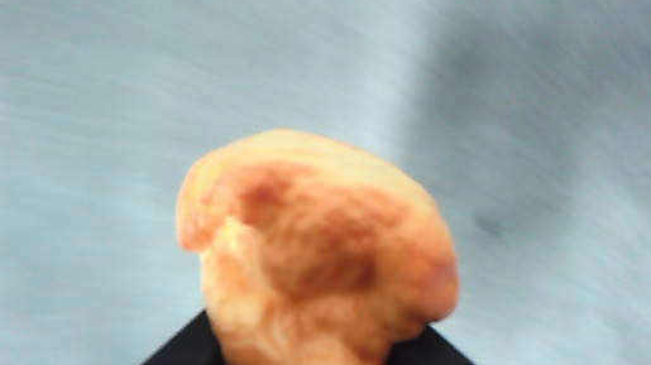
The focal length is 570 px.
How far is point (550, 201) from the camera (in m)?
0.185
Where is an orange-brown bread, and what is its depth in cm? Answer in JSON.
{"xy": [319, 281], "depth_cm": 8.4}
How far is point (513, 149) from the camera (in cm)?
18.7
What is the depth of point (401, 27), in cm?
19.6
